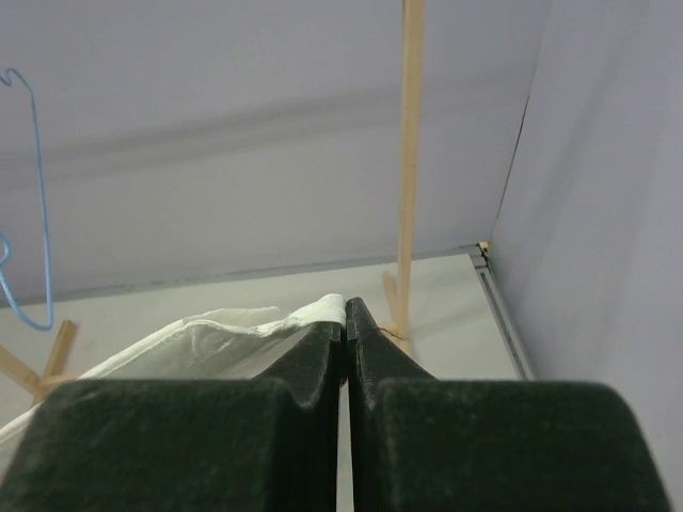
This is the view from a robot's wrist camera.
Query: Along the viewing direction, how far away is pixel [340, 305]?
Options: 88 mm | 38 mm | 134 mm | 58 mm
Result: 134 mm
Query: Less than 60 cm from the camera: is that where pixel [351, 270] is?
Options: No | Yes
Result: No
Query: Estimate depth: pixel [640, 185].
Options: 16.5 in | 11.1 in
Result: 16.5 in
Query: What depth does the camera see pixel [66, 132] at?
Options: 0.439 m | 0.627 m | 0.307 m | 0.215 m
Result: 0.627 m
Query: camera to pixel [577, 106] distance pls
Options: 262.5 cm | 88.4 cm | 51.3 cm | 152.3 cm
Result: 51.3 cm
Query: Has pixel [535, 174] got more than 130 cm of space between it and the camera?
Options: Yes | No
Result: No
